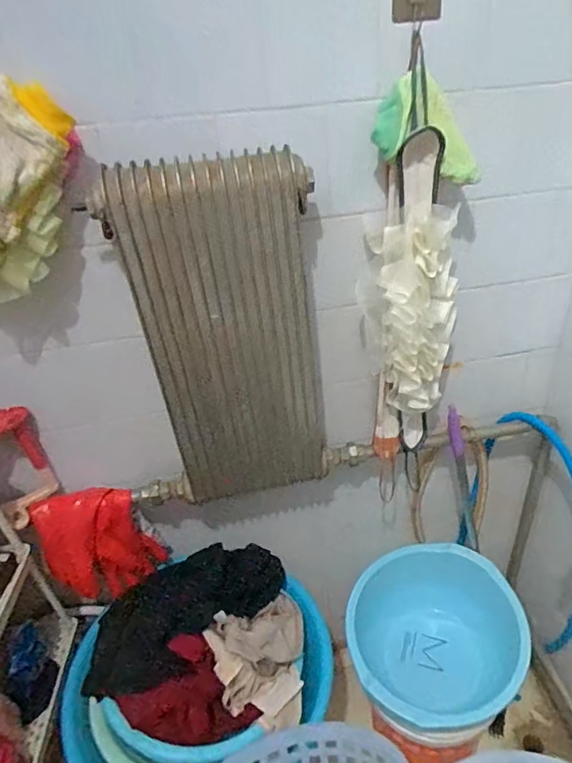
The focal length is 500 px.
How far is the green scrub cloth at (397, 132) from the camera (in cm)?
67.1
